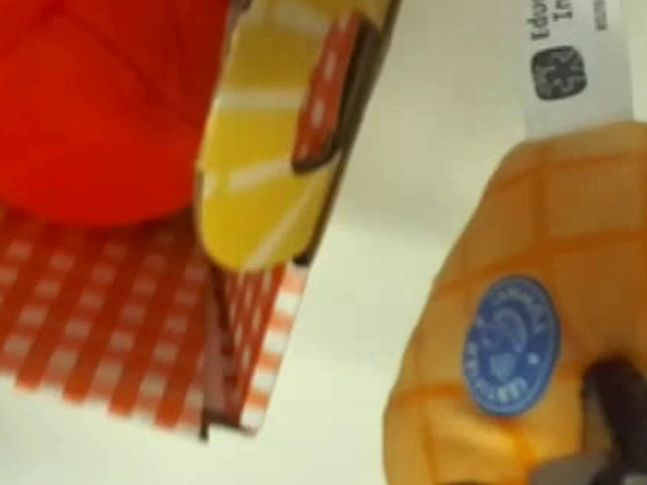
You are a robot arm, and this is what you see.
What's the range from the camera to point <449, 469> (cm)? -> 16.7
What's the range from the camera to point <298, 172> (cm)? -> 23.0
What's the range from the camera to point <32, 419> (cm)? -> 37.9
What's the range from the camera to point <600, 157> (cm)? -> 17.7
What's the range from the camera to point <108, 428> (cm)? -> 37.9
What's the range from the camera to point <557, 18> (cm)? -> 19.0
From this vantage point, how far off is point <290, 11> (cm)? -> 20.8
